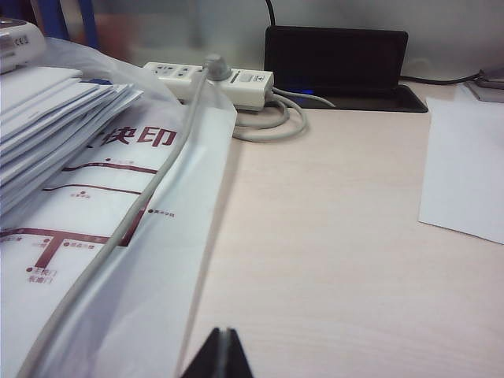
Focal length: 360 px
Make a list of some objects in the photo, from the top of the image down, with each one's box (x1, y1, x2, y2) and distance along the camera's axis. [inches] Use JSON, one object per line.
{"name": "white electronic device", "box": [0, 17, 46, 73], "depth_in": 14.7}
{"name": "black laptop", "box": [264, 26, 428, 113], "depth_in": 23.4}
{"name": "white plastic bag", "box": [29, 38, 180, 105], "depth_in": 18.9}
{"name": "gray power plug", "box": [203, 54, 232, 81], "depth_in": 19.3}
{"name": "white power strip", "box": [144, 62, 273, 111], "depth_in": 18.9}
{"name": "white paper sheet", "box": [419, 87, 504, 243], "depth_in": 14.8}

